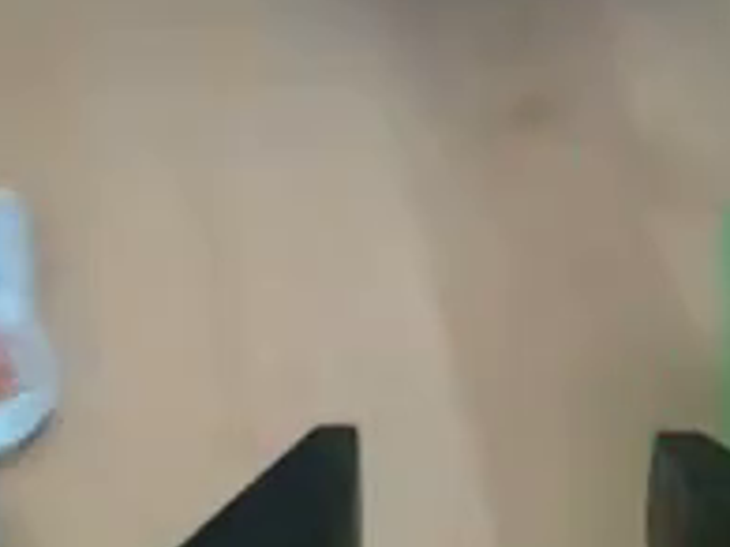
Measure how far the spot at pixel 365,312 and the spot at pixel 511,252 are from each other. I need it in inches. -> 1.3 inches
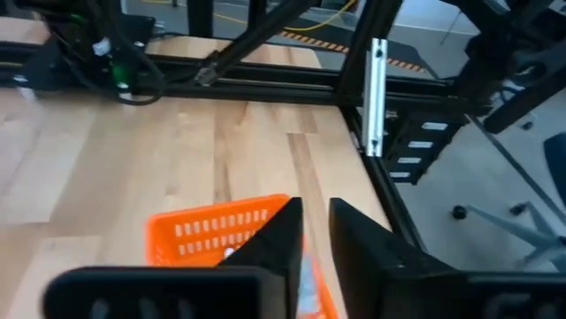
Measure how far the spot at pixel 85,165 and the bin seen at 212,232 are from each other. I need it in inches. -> 6.5 inches
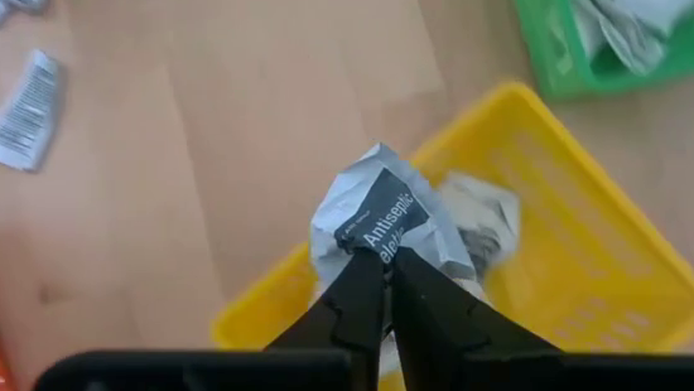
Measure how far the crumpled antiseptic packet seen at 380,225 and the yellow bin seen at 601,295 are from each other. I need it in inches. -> 5.1 inches
